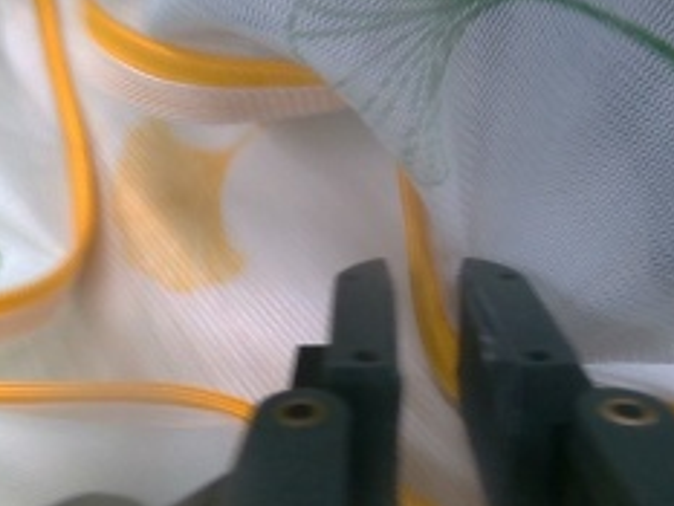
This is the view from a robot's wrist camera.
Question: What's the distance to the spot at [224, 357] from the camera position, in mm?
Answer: 132 millimeters

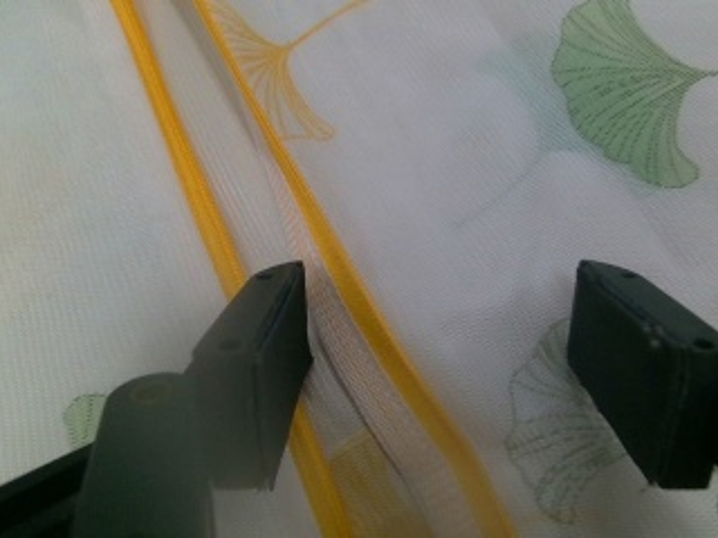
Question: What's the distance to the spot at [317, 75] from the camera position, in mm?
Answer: 132 millimeters

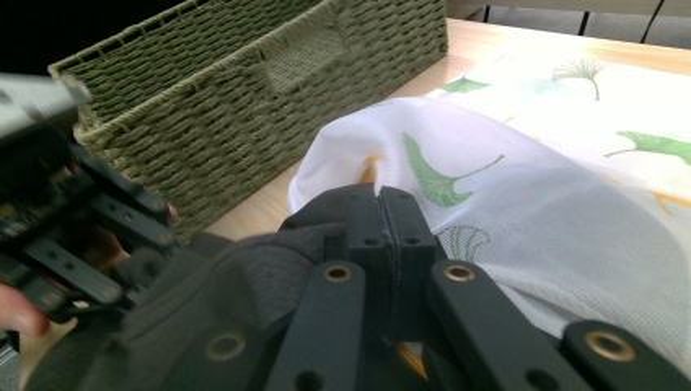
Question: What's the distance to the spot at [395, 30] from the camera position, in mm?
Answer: 364 millimeters

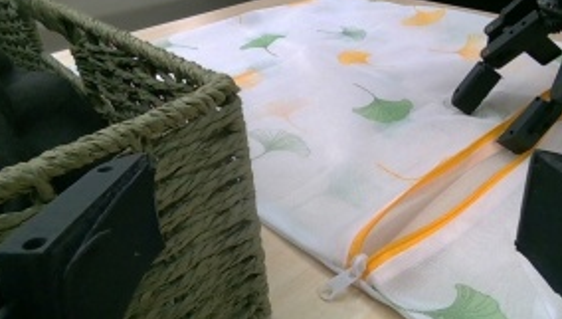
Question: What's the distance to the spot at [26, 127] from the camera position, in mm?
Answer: 195 millimeters

